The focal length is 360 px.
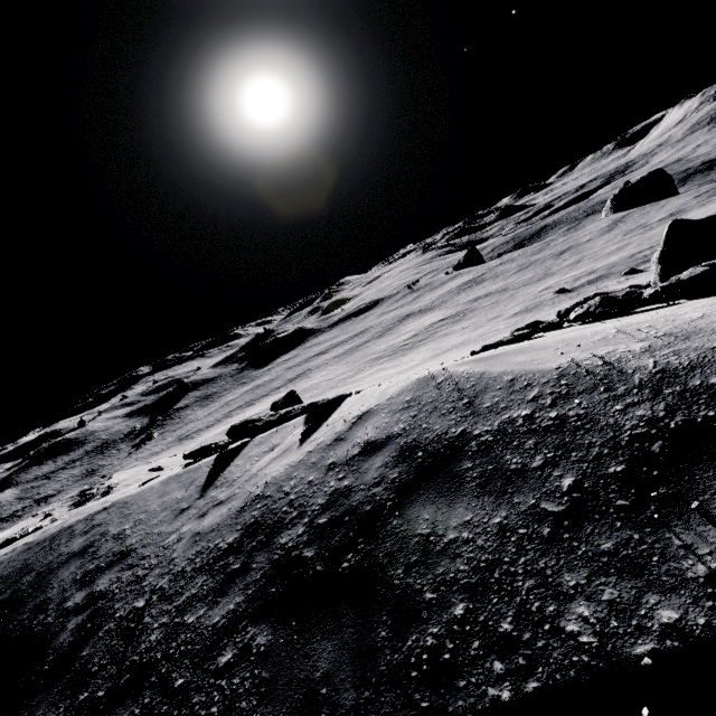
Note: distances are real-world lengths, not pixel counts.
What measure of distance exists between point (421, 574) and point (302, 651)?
3.96 ft

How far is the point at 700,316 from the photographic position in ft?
14.0

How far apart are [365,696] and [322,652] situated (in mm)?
557

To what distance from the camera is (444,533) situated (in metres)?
3.23

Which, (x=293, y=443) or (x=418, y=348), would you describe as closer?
(x=293, y=443)

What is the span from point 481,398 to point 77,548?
1031 cm

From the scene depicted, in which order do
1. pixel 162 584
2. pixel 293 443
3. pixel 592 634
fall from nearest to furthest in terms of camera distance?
pixel 592 634 < pixel 162 584 < pixel 293 443

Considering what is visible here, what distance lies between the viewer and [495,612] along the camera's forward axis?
8.15 feet

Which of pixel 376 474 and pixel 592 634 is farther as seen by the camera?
pixel 376 474

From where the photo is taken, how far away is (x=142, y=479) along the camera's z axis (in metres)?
27.6

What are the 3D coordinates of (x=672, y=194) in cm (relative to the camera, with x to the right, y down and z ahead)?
(6554, -3411, 7450)

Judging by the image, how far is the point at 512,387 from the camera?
4.41m

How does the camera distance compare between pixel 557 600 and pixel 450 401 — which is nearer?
pixel 557 600

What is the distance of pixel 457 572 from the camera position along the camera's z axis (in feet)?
9.42

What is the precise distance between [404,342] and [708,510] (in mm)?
51840

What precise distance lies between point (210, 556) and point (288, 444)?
2905 millimetres

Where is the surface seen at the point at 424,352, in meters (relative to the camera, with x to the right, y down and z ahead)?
(7.57, -0.57, 40.69)

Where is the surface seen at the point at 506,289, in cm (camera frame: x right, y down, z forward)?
(2403, -1115, 5803)

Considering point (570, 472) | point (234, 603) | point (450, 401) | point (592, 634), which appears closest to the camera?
point (592, 634)

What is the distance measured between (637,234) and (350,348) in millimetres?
50400

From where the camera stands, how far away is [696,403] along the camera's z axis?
9.62 ft

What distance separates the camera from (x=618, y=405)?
11.0 feet

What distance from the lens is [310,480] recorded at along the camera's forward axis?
17.3ft
